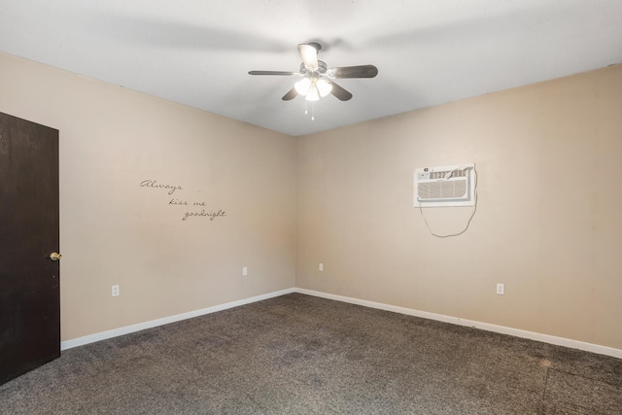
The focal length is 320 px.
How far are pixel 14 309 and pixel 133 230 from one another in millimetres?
1166

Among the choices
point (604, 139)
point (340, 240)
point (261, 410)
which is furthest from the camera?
point (340, 240)

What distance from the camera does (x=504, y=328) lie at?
3.26 meters

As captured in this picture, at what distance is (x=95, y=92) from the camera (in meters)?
3.09

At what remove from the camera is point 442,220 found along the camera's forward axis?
3.69 meters

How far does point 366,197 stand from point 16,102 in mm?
3734

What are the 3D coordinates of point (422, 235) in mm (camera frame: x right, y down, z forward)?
(1344, 340, 3846)

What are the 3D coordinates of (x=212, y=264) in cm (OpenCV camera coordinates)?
(-125, 73, 403)

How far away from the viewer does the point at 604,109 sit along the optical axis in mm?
2824

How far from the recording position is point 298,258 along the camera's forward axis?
202 inches

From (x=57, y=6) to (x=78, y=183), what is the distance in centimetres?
151

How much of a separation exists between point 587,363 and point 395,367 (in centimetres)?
160

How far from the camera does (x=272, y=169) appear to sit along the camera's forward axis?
4.85 metres

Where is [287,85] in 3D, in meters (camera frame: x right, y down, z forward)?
(-0.24, -1.22, 3.18)

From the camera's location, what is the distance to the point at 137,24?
2.23m

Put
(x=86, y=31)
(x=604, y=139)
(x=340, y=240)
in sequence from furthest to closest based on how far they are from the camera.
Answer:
(x=340, y=240) → (x=604, y=139) → (x=86, y=31)

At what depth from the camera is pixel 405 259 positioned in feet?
13.1

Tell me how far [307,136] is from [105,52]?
2.95 meters

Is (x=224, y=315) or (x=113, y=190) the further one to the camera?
(x=224, y=315)

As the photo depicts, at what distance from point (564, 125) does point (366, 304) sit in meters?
2.95

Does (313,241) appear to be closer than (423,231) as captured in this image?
No

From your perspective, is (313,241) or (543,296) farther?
(313,241)

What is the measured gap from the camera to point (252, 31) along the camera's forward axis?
2.32 metres
